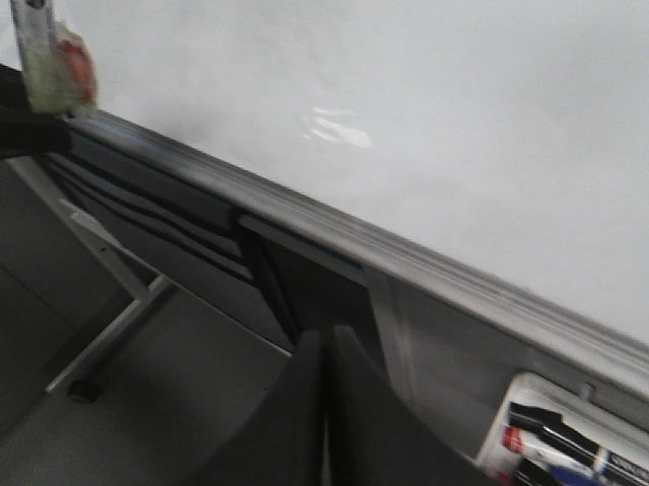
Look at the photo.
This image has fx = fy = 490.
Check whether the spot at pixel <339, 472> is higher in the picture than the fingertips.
no
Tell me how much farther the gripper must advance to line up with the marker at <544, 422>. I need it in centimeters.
15
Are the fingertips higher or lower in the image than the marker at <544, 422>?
higher
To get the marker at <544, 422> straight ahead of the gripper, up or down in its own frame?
down
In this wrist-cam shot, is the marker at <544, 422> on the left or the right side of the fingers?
right
